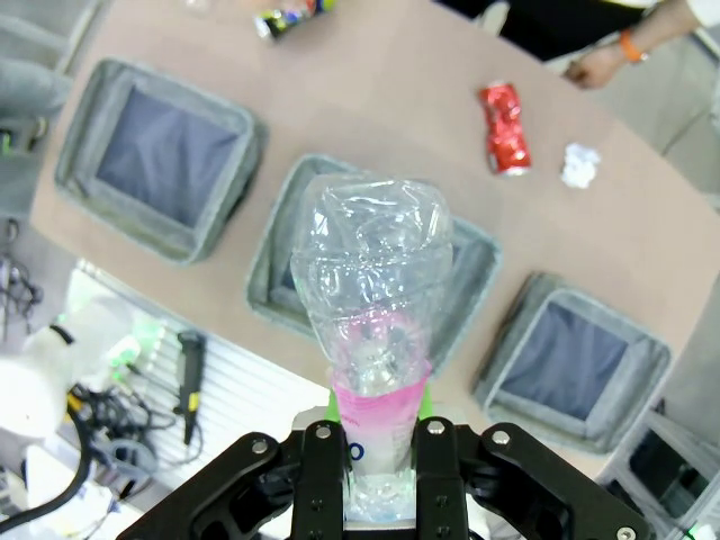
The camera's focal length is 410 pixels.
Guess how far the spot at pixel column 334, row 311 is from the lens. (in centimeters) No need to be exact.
11 cm
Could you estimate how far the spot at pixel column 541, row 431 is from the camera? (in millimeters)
574 mm
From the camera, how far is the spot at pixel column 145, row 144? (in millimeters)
546 mm
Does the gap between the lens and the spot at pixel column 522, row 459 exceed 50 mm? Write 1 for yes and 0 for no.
1
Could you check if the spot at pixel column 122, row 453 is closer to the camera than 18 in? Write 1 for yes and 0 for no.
0
